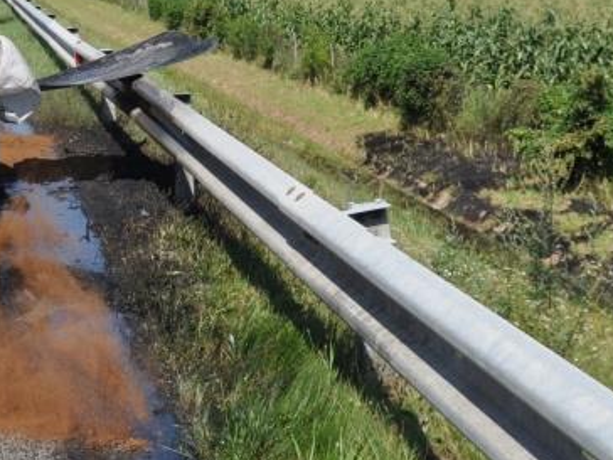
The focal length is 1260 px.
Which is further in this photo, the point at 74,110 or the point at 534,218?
the point at 74,110

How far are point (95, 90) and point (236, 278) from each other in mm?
7054

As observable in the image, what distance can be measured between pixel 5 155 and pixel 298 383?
6433 millimetres

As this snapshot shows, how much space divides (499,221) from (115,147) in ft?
11.7

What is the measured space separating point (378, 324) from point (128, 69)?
497 centimetres

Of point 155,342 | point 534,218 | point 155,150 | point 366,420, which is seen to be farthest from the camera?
point 155,150

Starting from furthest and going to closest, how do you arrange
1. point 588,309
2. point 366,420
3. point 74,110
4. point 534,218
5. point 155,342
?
point 74,110 → point 534,218 → point 588,309 → point 155,342 → point 366,420

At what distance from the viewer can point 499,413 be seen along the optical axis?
3163 mm

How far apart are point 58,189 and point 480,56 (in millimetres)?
5896

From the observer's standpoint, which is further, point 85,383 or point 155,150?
point 155,150

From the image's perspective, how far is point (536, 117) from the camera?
11021 mm

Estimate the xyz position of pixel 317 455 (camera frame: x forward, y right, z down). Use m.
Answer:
(4.04, 0.03, 0.71)

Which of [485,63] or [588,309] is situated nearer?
[588,309]

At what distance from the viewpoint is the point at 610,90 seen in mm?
10621

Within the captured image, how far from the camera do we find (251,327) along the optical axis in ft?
17.4

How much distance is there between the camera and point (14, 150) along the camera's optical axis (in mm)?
10614

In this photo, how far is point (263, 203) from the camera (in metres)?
5.57

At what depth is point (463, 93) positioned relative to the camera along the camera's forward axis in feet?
40.8

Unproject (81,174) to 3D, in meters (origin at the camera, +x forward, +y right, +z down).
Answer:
(9.57, -1.73, -0.43)

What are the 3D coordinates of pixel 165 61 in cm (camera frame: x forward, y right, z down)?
(861, -97, -116)

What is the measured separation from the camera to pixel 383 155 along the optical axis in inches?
466

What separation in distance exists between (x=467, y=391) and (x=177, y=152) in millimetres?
4255

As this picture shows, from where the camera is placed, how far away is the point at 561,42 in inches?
496
